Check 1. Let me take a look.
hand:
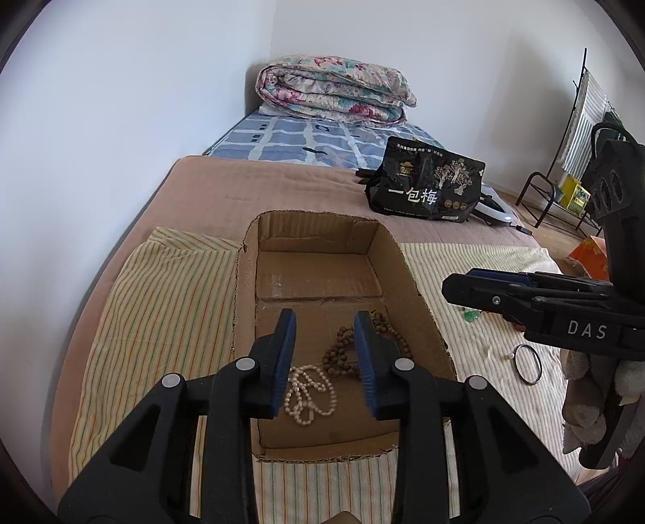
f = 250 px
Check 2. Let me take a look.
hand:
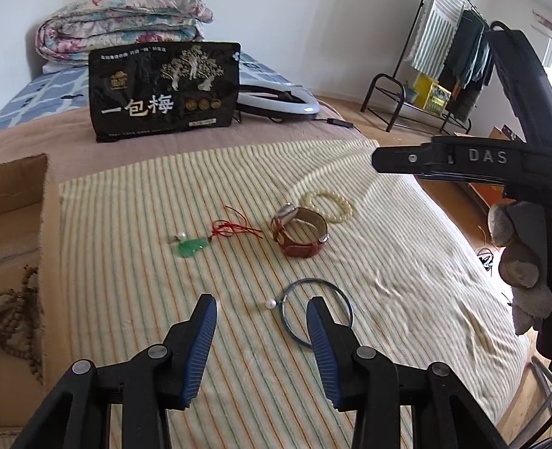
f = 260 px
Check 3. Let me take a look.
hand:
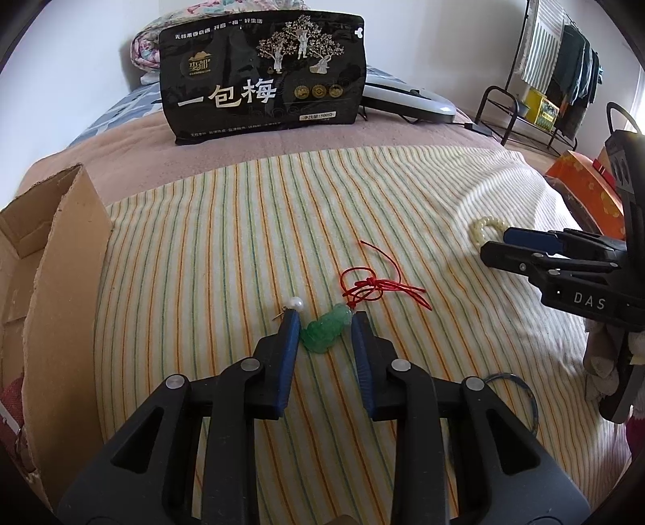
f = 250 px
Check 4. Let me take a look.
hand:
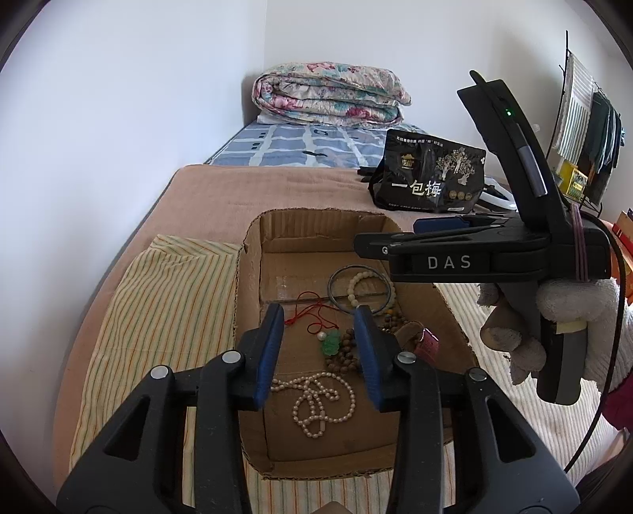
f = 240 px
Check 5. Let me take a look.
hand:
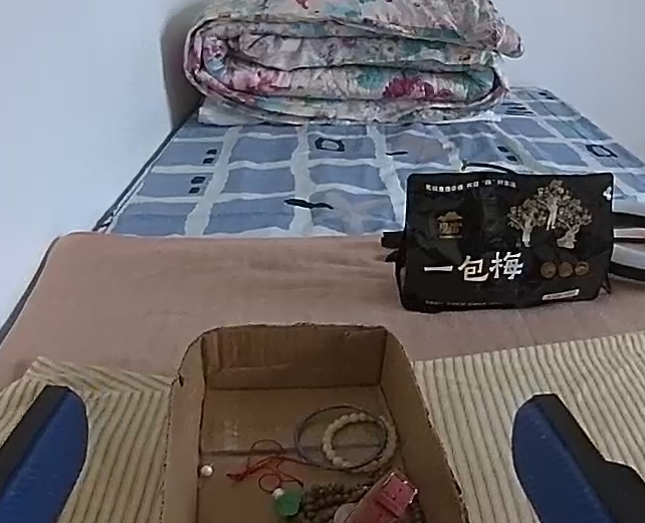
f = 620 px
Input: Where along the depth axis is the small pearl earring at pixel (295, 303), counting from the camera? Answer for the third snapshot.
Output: roughly 12.5 cm
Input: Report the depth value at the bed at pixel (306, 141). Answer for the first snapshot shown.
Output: roughly 73.5 cm
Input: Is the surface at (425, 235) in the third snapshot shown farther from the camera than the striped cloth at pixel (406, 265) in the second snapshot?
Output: no
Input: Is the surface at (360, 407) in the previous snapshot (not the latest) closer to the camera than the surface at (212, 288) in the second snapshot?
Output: yes
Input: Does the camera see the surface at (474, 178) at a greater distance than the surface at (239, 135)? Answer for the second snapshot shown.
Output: no
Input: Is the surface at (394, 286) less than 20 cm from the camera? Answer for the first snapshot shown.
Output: no
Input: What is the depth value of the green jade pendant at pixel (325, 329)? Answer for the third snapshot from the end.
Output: roughly 11.3 cm
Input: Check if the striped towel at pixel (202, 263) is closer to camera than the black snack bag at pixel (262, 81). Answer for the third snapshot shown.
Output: yes
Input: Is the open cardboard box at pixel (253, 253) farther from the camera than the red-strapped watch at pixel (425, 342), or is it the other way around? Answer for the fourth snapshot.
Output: the open cardboard box
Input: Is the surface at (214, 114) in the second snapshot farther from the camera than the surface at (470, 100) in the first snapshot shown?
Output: no
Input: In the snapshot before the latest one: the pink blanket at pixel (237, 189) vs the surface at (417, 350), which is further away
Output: the pink blanket at pixel (237, 189)
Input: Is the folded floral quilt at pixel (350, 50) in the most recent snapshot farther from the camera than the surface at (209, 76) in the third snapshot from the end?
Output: yes
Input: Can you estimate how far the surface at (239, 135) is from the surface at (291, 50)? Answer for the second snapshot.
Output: roughly 155.1 cm
